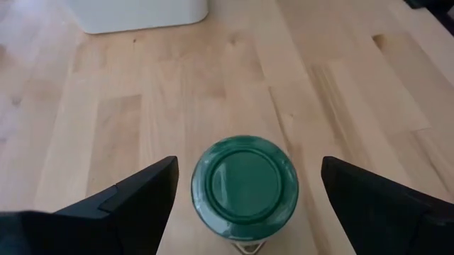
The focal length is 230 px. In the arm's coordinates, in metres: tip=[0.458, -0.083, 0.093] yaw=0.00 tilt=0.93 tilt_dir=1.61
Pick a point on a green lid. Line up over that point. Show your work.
Green lid: pixel (245, 185)
Where the gripper would land: (250, 169)
Gap right in the image ≈ -0.003 m
Gap up in the image ≈ -0.012 m
Image right, in the arm's axes = (cos(yaw), sin(yaw)) = (cos(0.00), sin(0.00)) = (1.000, 0.000)
Image up, in the arm's axes = (-sin(yaw), cos(yaw)) = (0.000, 1.000)
Move = gap right × image right + gap up × image up = -0.003 × (1.000, 0.000) + (-0.012) × (0.000, 1.000) = (-0.003, -0.012) m
New position = tip + move = (0.458, -0.083) + (-0.003, -0.012) = (0.455, -0.095) m
Length of the move = √((-0.003)² + (-0.012)²) = 0.012 m
Lined up to begin with (within 0.02 m)? 0.012 < 0.02, so yes
